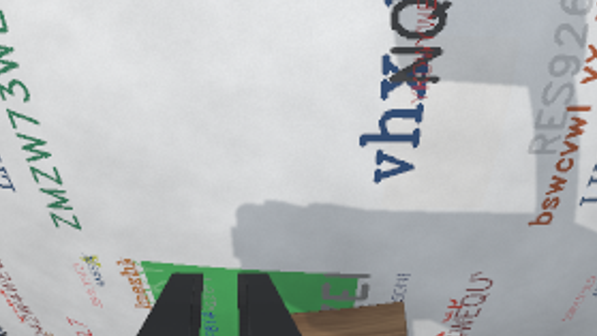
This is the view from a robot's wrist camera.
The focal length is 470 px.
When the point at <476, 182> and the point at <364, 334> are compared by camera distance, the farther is the point at <364, 334>.
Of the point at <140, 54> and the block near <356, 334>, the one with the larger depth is the block near <356, 334>.
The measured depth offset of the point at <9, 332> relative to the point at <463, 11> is 17.2 cm.
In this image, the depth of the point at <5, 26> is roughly 15.1 cm.
